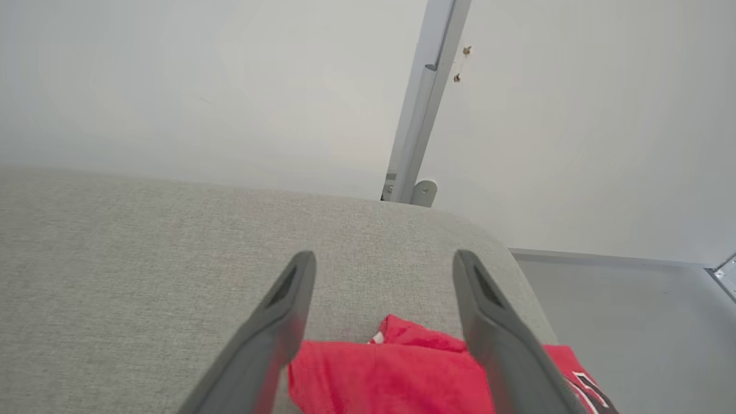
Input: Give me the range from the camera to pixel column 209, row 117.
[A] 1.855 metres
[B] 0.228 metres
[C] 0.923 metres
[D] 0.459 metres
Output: [D]
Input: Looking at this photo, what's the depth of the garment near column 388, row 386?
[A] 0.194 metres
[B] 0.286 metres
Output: [A]
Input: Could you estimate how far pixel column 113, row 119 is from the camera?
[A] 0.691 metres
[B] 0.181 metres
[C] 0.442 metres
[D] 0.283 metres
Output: [C]
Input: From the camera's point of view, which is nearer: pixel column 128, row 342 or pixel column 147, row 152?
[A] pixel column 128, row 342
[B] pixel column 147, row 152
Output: [A]
